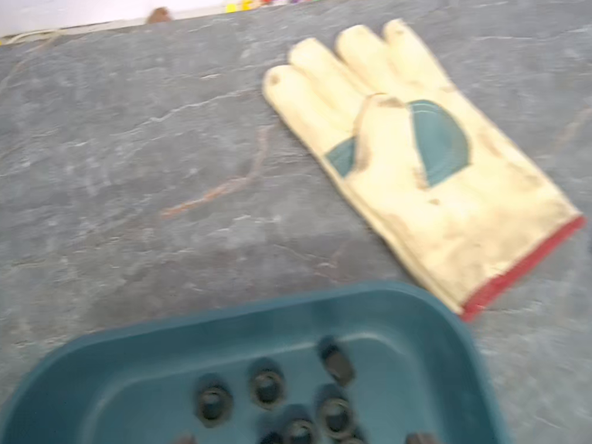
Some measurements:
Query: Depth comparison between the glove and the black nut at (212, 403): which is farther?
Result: the glove
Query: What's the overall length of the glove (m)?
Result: approximately 0.238m
